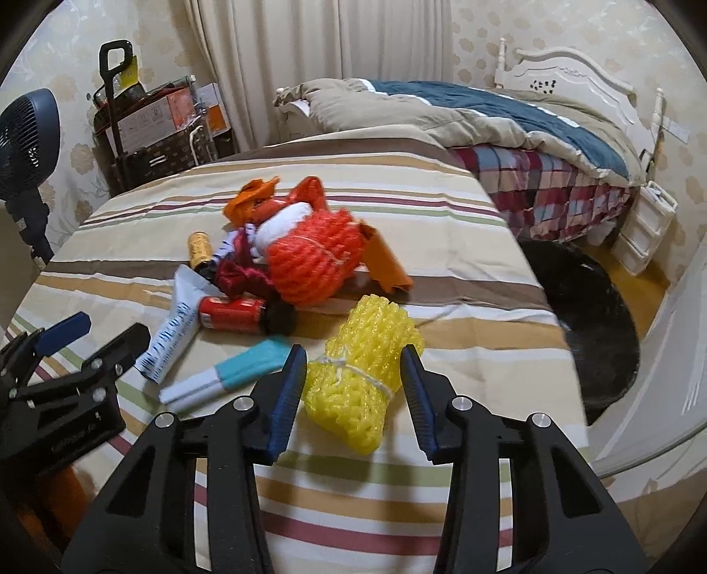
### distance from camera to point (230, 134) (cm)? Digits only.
153.1

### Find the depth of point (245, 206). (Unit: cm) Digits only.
25.8

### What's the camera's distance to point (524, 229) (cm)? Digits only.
69.9

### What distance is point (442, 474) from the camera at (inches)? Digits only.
4.4

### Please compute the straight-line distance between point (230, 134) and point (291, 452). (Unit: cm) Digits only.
197.9

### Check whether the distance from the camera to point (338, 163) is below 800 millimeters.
Yes.

